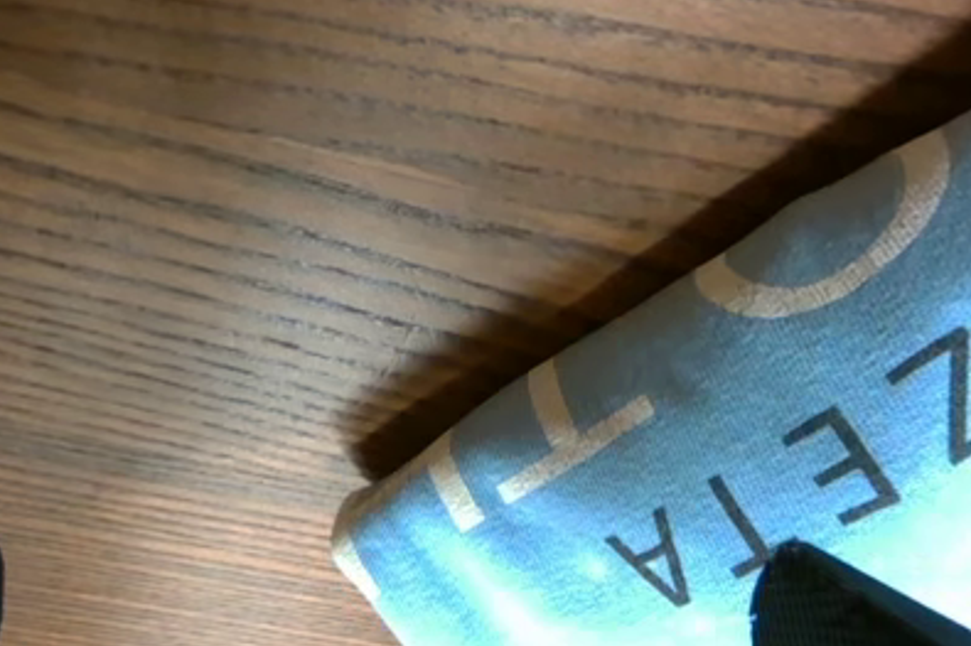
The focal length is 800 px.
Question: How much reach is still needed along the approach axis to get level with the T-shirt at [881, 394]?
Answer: The T-shirt: 3.4 cm.

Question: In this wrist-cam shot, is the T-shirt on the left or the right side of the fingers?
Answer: It's right for the T-shirt.

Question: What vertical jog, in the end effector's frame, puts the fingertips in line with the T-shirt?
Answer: Around 0.3 cm up, I think.

